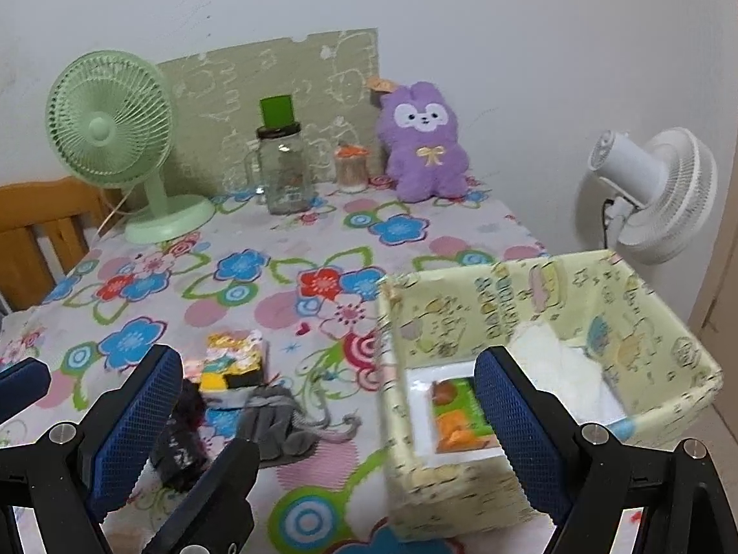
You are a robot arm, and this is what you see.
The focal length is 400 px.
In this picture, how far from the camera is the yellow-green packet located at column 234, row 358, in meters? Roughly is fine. Looking through the camera, the yellow-green packet located at column 234, row 358 is about 0.32 m away.
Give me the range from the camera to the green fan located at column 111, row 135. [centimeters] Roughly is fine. The z-distance from the camera to the green fan located at column 111, row 135 is 49 cm.
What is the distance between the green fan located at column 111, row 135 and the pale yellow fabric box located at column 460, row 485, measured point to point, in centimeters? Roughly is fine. Measured in 3D, the distance from the green fan located at column 111, row 135 to the pale yellow fabric box located at column 460, row 485 is 57 cm.
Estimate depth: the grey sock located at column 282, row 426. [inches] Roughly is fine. Relative to the camera, the grey sock located at column 282, row 426 sits at a depth of 10 in.
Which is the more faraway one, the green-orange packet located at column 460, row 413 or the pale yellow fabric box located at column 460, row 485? Depth comparison of the green-orange packet located at column 460, row 413 and the pale yellow fabric box located at column 460, row 485: the farther is the green-orange packet.
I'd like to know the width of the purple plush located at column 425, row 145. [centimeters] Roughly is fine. The purple plush located at column 425, row 145 measures 12 cm across.
